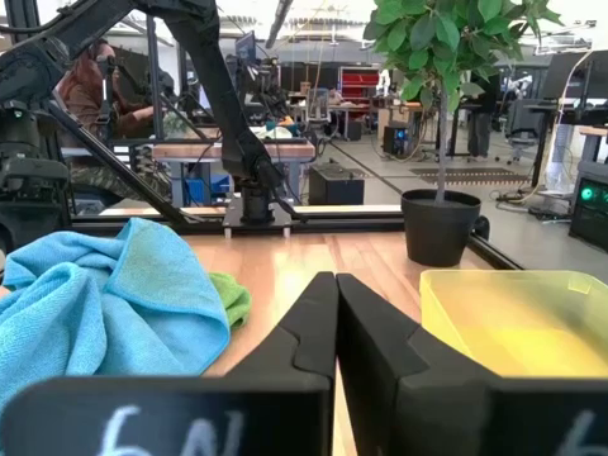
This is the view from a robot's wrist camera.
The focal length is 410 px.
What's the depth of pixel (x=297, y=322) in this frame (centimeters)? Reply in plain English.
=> The z-distance from the camera to pixel (x=297, y=322) is 8 cm.
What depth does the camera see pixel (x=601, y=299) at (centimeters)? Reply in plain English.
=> The camera is separated from pixel (x=601, y=299) by 43 cm.
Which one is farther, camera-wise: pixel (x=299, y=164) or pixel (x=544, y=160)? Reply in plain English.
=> Between pixel (x=544, y=160) and pixel (x=299, y=164), the one that lies farther from the camera is pixel (x=544, y=160).
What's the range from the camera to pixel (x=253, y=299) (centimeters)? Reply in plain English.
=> Pixel (x=253, y=299) has a depth from the camera of 52 cm.
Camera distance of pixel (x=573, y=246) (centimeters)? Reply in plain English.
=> The camera is separated from pixel (x=573, y=246) by 311 cm.
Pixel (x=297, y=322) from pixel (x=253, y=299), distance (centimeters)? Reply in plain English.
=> The straight-line distance between pixel (x=297, y=322) and pixel (x=253, y=299) is 45 cm.
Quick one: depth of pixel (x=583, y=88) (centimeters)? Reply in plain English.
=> The distance from the camera to pixel (x=583, y=88) comes out to 355 cm.
